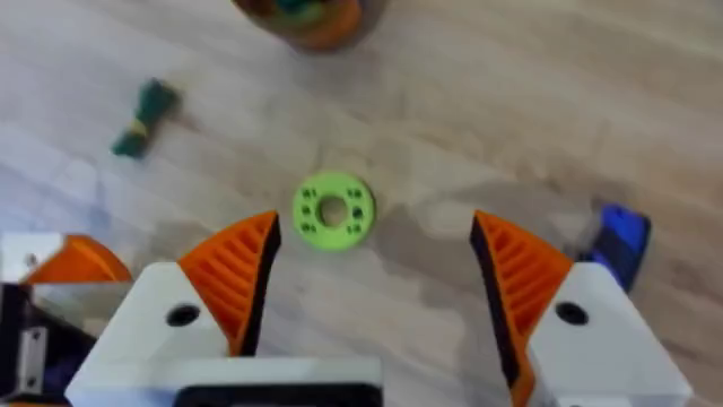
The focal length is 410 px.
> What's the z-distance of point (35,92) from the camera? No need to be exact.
53 centimeters.
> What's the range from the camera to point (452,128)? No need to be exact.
45 centimeters.
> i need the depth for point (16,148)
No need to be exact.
54 centimeters.
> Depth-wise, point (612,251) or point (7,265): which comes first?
Point (7,265).
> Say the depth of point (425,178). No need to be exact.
45 centimeters.
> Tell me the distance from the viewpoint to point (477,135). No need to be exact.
44 centimeters.
